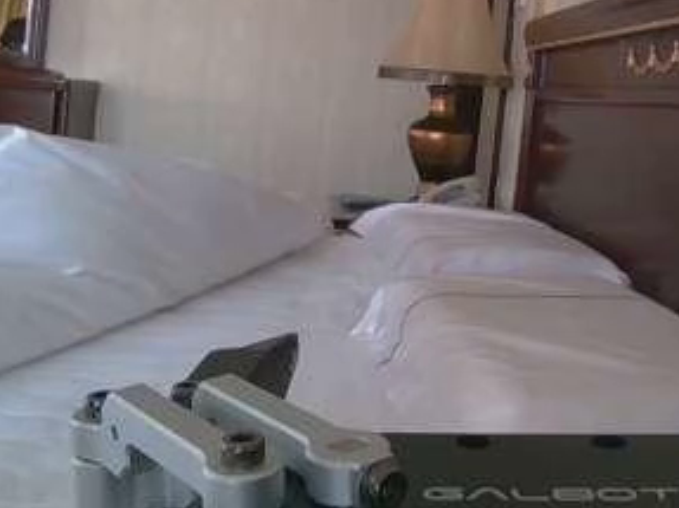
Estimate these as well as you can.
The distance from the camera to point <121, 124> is 4.23 meters.
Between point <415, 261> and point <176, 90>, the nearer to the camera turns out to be point <415, 261>.
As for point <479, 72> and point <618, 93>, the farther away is point <479, 72>.
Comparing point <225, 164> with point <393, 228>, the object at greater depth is point <225, 164>.
